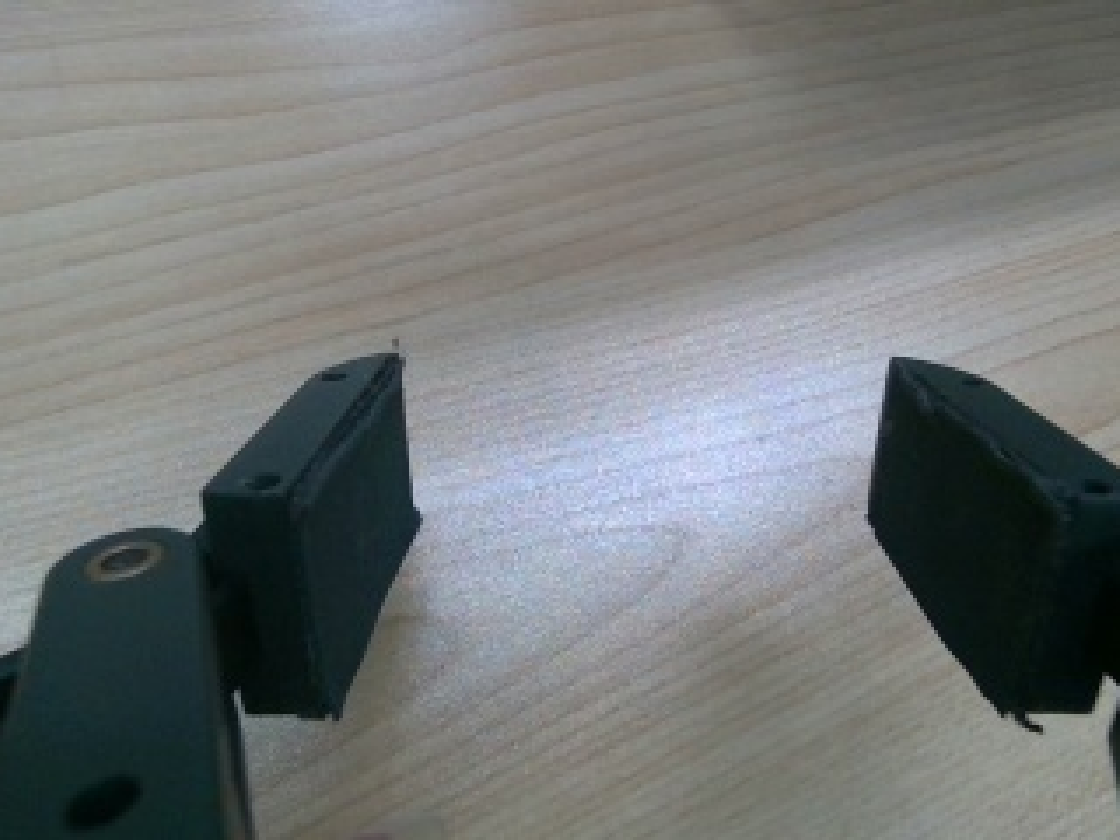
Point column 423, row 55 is 0.0 centimeters above the tabletop.
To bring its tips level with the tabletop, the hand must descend 2.7 centimeters.
